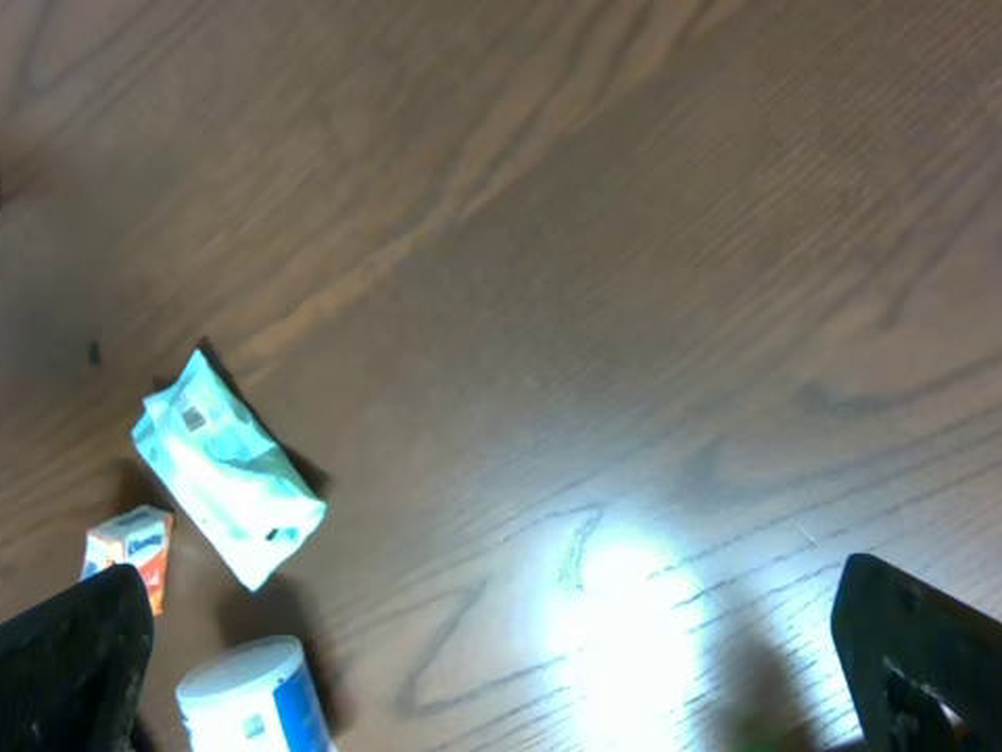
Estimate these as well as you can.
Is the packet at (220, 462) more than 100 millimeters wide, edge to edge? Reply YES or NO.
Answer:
NO
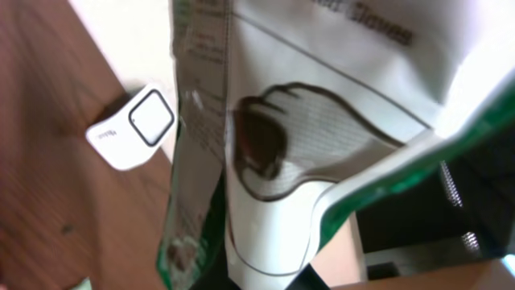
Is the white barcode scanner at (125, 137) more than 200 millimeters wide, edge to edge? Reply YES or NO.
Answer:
NO
